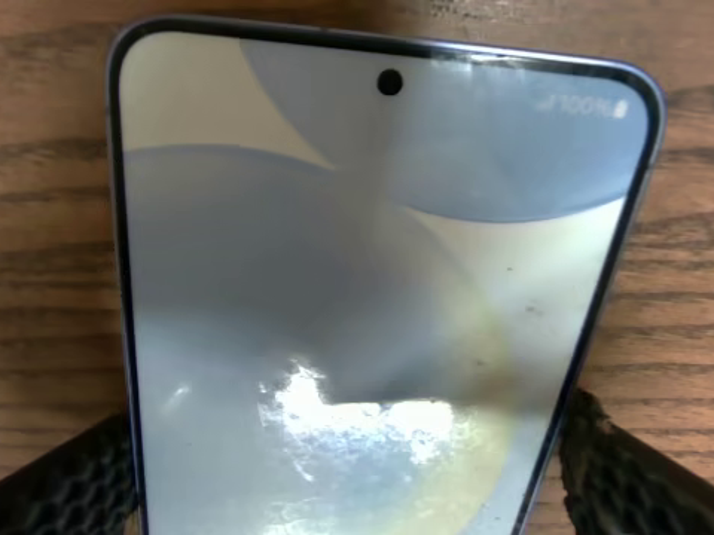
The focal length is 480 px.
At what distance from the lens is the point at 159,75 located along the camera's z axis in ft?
0.20

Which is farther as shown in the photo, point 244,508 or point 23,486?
point 244,508

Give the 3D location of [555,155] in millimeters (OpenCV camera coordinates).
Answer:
(27, -15, 68)

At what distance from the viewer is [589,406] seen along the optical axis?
8.5 centimetres

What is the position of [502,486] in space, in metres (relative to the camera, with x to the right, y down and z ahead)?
(0.027, 0.041, 0.091)

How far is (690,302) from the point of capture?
0.09 m

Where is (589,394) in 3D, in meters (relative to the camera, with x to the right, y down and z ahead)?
(0.042, 0.023, 0.089)

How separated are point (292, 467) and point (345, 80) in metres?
0.07

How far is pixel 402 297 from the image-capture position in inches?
2.92

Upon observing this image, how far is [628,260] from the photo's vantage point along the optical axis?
8.3cm

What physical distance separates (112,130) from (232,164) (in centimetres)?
1.7

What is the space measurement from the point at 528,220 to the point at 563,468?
2.03 inches

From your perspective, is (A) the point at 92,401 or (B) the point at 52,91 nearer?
(B) the point at 52,91

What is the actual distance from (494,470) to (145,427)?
6.3cm

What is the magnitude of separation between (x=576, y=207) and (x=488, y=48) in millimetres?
26

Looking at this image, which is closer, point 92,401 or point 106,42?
point 106,42

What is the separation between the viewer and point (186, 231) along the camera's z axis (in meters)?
0.07

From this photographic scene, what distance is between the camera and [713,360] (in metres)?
0.09

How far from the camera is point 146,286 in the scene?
0.07 m

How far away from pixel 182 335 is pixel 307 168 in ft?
0.11

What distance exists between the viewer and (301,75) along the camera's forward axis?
0.06 meters
